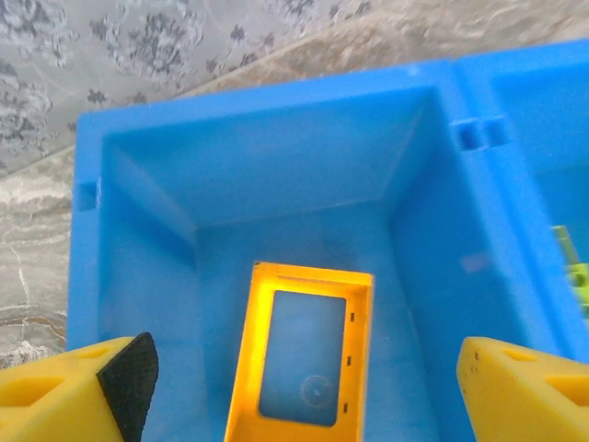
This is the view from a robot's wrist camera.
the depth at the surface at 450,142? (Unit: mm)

136 millimetres

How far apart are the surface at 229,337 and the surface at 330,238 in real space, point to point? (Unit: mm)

88 millimetres

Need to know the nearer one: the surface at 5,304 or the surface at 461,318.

The surface at 461,318

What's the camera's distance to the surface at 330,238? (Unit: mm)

235 millimetres

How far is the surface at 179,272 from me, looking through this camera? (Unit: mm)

200 millimetres

